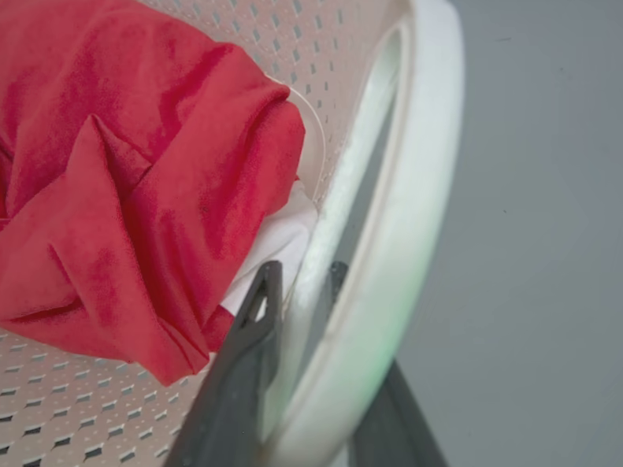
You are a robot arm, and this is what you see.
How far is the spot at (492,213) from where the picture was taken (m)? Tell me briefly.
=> Somewhere near 0.442 m.
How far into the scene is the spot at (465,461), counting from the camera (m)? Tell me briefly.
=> It's about 0.395 m away.
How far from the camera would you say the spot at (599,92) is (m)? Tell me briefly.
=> Somewhere near 0.469 m.
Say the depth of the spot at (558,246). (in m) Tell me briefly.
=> It's about 0.439 m away.
